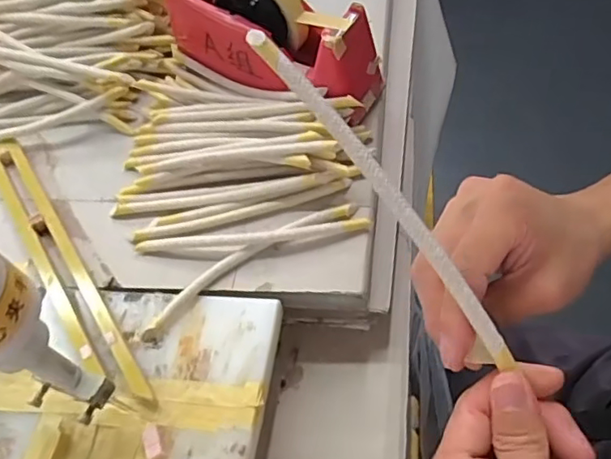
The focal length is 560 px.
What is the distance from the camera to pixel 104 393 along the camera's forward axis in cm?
37.8

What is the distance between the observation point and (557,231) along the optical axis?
0.277m

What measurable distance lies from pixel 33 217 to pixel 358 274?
0.915 feet

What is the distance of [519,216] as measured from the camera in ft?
0.865

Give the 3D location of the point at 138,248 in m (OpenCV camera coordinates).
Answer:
(-0.132, 0.014, 0.483)

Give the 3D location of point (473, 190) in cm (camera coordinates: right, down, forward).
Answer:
(9.0, -2.1, 29.2)

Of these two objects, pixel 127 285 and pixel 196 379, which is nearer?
pixel 196 379

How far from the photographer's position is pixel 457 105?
2015 mm

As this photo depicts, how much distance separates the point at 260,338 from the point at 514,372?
0.217 m

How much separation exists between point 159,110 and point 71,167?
94 mm

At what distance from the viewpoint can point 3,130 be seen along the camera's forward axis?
0.570 m

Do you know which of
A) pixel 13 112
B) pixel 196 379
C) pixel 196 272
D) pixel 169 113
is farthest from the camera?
pixel 13 112

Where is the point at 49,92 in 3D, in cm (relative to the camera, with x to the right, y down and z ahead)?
(-23.9, -13.3, 56.6)

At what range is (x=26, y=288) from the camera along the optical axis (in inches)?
11.73

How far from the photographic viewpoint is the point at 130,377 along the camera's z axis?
42.1 cm

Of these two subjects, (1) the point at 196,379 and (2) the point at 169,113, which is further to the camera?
(2) the point at 169,113

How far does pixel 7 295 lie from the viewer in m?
0.285

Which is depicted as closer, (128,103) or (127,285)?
(127,285)

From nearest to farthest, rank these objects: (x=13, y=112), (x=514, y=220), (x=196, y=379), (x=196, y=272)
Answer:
(x=514, y=220) < (x=196, y=379) < (x=196, y=272) < (x=13, y=112)

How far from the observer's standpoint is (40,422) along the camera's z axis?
0.424 m

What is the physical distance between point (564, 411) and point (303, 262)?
0.243 metres

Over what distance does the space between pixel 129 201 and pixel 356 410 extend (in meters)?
0.256

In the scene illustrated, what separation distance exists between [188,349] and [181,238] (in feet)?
0.298
